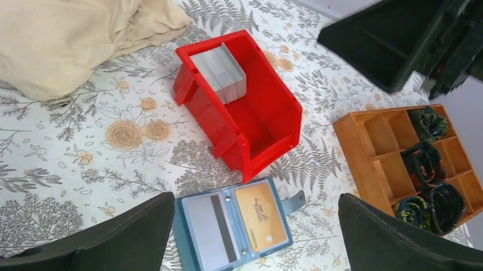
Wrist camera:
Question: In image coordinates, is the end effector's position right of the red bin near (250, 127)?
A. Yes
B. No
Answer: A. Yes

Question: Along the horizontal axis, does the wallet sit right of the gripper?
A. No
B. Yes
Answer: A. No

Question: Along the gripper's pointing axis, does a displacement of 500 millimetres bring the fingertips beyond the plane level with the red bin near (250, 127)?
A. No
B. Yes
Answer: B. Yes

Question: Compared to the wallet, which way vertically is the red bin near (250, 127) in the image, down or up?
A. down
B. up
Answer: B. up

